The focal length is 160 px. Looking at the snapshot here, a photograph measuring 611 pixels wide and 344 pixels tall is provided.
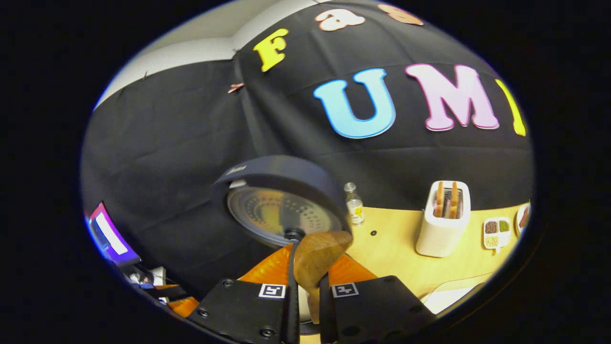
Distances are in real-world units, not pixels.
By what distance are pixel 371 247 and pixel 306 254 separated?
47.9 cm

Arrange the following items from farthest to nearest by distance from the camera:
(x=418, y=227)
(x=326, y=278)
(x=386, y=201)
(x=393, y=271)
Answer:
(x=386, y=201) > (x=418, y=227) > (x=393, y=271) > (x=326, y=278)

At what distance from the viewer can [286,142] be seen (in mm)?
810

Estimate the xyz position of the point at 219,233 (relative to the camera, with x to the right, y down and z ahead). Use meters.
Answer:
(-0.612, 0.464, 0.881)

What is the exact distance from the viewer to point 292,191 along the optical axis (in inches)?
6.50

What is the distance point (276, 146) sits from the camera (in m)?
0.86

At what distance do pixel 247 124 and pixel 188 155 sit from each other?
45.2cm

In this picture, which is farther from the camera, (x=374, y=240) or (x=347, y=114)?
(x=347, y=114)

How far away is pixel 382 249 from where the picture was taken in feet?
1.33

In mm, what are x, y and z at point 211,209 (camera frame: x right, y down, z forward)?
(-655, 267, 885)

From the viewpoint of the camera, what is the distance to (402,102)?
431 millimetres

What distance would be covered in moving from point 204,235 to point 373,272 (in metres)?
1.00

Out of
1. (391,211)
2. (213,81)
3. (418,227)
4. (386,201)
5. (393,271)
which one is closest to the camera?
(393,271)

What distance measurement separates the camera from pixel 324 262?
79 millimetres

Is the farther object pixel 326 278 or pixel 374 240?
pixel 374 240

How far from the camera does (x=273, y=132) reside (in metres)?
0.82

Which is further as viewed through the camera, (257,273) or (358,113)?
(358,113)

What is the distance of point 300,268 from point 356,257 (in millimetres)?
462

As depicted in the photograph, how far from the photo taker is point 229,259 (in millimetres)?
869

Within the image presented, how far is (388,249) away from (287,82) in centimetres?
91.4

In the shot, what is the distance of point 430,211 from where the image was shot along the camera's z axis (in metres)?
0.28

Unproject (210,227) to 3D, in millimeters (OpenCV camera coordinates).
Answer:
(-658, 401, 837)

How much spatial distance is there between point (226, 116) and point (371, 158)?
37.95 inches
